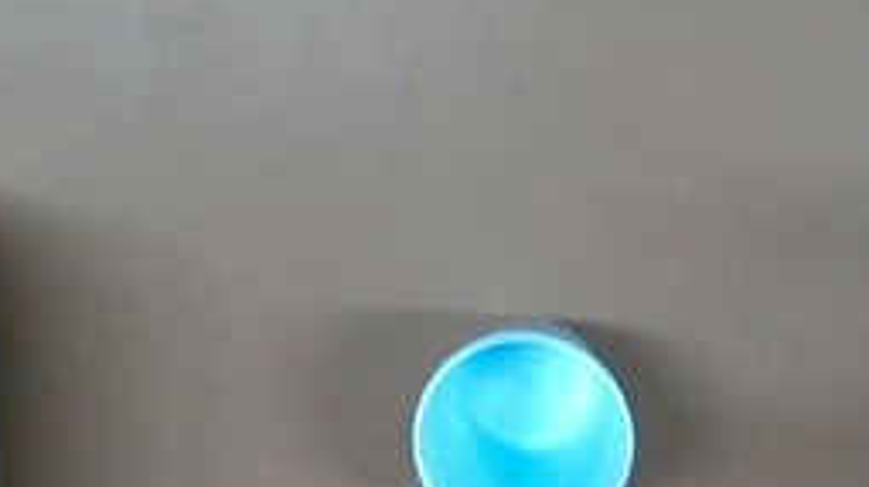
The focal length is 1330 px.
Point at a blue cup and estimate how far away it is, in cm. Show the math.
Position in the image: (526, 430)
Edges: (414, 439), (632, 439)
Size in the image = 632 − 414 = 218 px
Physical size ≈ 8.1 cm
Depth = focal length × physical size / size in the image = 1330 × 8.1 / 218 = 49.4 cm
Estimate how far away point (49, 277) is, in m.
0.543
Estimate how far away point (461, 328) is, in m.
0.537
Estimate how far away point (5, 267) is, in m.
0.543
